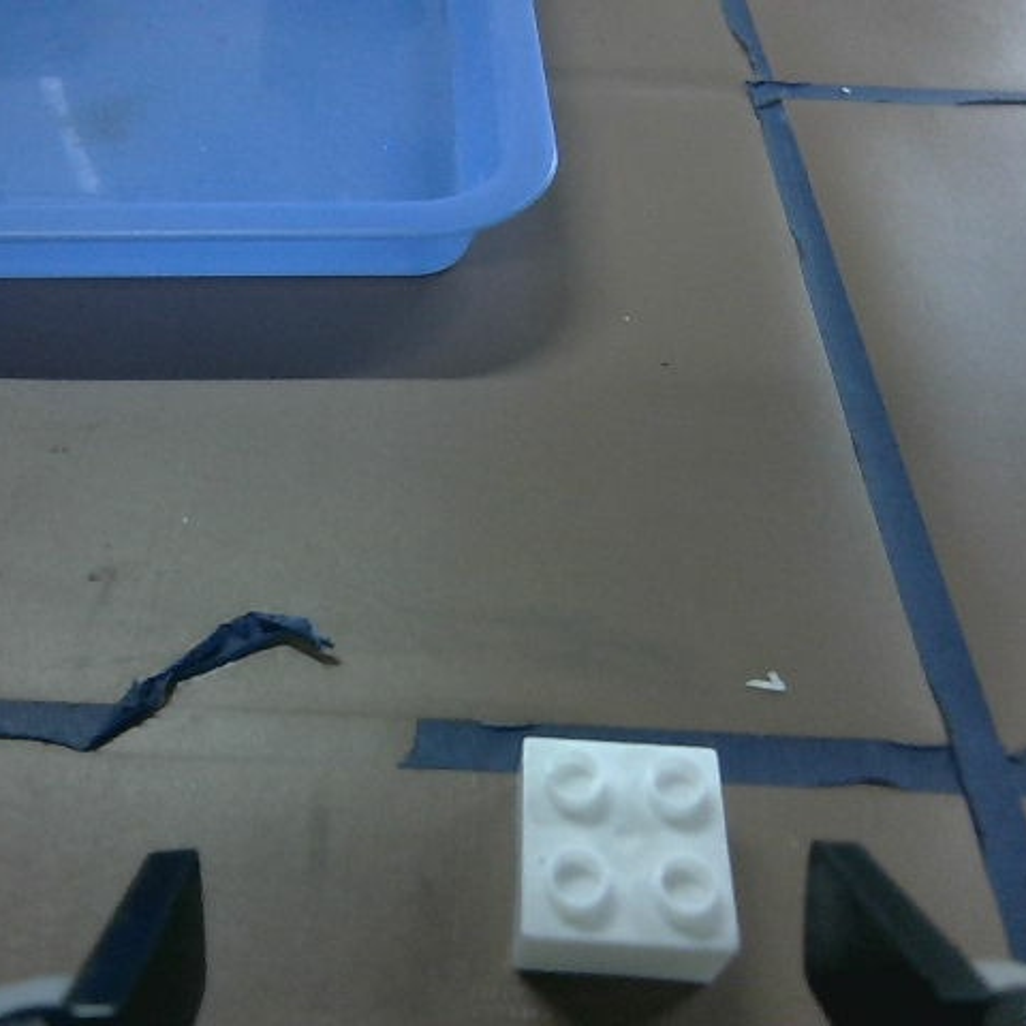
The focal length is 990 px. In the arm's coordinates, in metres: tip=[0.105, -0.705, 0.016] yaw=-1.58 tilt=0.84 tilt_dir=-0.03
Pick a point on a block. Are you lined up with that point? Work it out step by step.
Block: at (627, 892)
Spot straight below the gripper: (494, 896)
Gap right in the picture ≈ 0.019 m
Gap up in the picture ≈ -0.007 m
Picture right, in the arm's axes = (cos(yaw), sin(yaw)) = (cos(-1.58), sin(-1.58)) = (-0.009, -1.000)
Picture up, in the arm's axes = (-sin(yaw), cos(yaw)) = (1.000, -0.009)
Move = gap right * picture right + gap up * picture up = 0.019 * (-0.009, -1.000) + (-0.007) * (1.000, -0.009) = (-0.007, -0.019) m
Target = tip + move = (0.105, -0.705) + (-0.007, -0.019) = (0.098, -0.724) m
Length of the move = sqrt((-0.007)^2 + (-0.019)^2) = 0.02025 m
Lined up (within 0.02 m)? 0.02025 >= 0.02, so no
